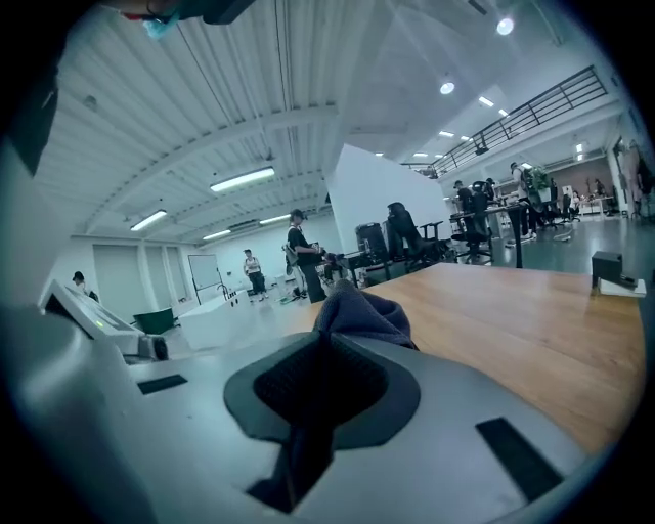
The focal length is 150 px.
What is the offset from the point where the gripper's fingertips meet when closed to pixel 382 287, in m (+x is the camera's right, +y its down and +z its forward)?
(0.298, 0.101, 0.679)

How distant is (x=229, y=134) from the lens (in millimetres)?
1418

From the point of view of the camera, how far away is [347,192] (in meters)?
3.284

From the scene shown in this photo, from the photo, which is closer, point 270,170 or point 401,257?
point 270,170

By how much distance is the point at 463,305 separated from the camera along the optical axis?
1.238ft

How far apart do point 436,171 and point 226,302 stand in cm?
806.2

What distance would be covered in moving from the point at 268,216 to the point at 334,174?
99.03 inches

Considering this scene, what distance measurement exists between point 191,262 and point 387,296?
417.0cm

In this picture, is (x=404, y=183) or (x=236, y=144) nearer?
(x=236, y=144)

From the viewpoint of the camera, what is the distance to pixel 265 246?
16.451ft

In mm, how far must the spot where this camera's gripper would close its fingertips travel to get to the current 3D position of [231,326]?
2920

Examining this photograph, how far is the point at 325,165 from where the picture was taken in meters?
2.892

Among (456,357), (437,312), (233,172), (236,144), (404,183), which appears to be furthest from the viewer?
(404,183)

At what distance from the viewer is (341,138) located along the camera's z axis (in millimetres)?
2034

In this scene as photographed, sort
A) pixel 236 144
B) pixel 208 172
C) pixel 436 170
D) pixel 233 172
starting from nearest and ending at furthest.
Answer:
pixel 236 144
pixel 208 172
pixel 233 172
pixel 436 170

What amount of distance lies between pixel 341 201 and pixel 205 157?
266.3cm

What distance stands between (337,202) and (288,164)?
1.276 metres

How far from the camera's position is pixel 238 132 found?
4.703 feet

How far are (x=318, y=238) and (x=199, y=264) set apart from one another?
3576 mm

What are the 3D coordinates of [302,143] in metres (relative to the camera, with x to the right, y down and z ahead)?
(-0.426, -1.948, 2.256)

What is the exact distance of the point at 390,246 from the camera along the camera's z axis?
347.6cm

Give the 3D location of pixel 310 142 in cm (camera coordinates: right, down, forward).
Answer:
(-28.9, -198.0, 227.6)

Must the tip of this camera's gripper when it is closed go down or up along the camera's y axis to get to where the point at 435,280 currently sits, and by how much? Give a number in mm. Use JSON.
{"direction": "down", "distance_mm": 55}

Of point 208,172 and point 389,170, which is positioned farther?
point 389,170

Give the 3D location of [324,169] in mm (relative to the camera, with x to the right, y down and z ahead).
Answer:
(-55, -1932, 3082)

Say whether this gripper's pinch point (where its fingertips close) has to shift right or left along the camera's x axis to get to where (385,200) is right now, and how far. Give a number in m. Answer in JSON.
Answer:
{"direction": "right", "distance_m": 1.439}

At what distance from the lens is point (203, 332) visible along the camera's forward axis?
73.67 inches
